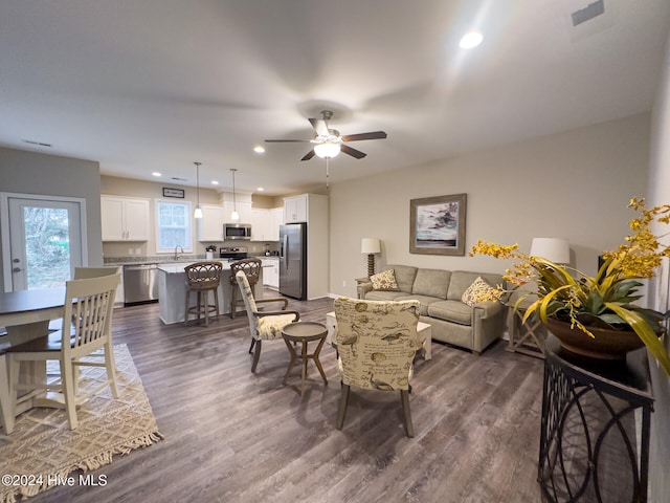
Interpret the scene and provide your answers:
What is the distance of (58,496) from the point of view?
1543mm

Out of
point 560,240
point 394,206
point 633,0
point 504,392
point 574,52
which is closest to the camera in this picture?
point 633,0

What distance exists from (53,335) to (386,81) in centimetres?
358

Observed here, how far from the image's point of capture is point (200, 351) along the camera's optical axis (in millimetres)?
3426

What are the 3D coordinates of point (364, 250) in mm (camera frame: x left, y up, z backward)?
(-573, 10, -5246)

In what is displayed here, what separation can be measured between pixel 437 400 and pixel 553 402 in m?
1.08

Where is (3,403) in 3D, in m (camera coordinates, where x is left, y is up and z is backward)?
(2.39, -1.10, -1.97)

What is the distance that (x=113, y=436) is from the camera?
1.97m

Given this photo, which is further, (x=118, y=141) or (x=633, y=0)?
(x=118, y=141)

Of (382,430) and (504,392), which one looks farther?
(504,392)

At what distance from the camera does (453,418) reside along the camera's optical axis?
2.20m

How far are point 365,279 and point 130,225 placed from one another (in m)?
5.14

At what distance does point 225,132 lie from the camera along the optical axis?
3.30m

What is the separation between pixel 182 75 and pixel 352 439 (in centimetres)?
305

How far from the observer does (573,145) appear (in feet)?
10.6

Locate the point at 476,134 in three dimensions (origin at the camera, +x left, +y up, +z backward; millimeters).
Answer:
(-1751, 1441, -3369)

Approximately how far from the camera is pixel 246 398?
2.46 m

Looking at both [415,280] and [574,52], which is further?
[415,280]

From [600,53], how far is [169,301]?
570 centimetres

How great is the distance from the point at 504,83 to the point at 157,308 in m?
6.38

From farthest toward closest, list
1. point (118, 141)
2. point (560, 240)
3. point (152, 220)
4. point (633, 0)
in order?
point (152, 220)
point (118, 141)
point (560, 240)
point (633, 0)

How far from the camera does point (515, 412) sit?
2.27 m

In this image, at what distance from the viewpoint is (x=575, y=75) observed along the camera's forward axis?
216 centimetres
